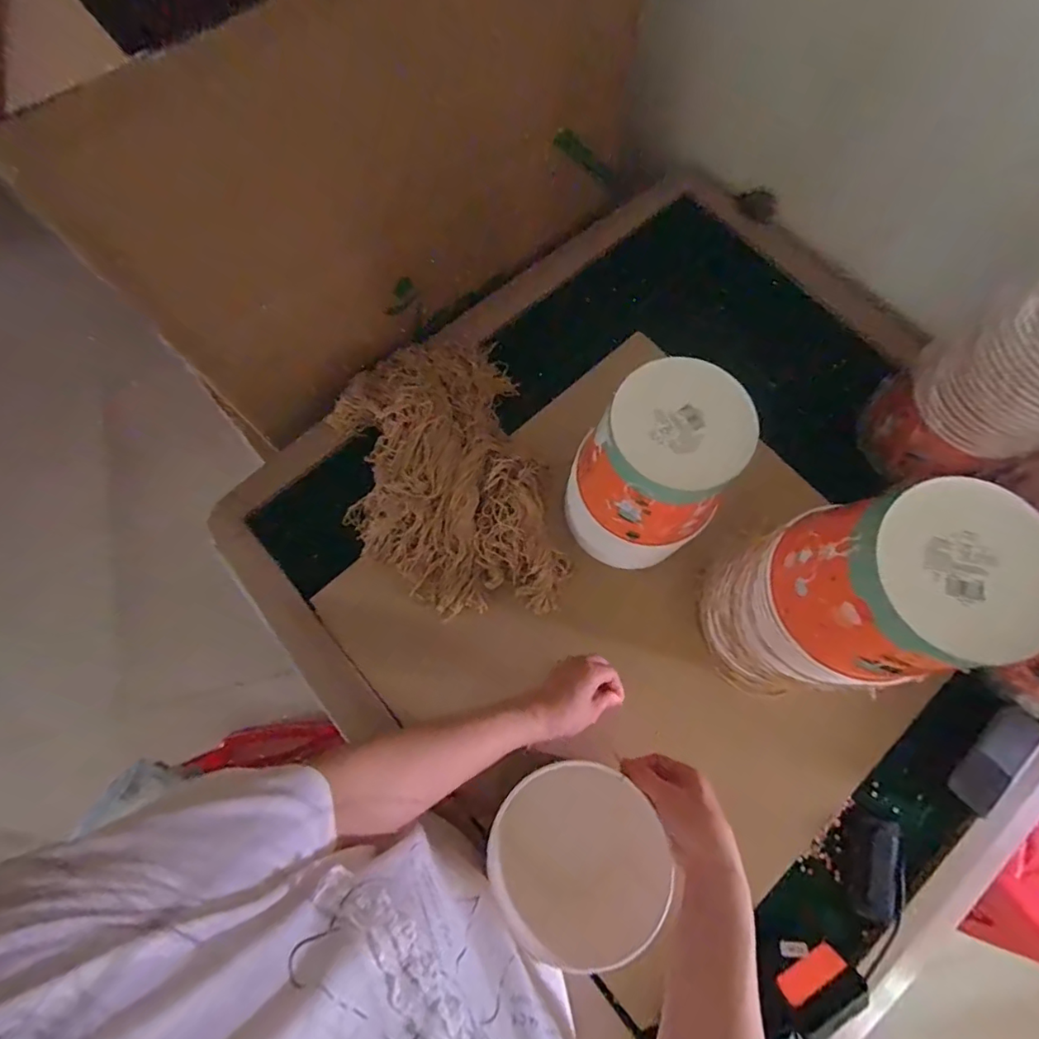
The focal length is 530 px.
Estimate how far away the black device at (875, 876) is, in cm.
57.6
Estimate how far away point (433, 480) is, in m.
0.64
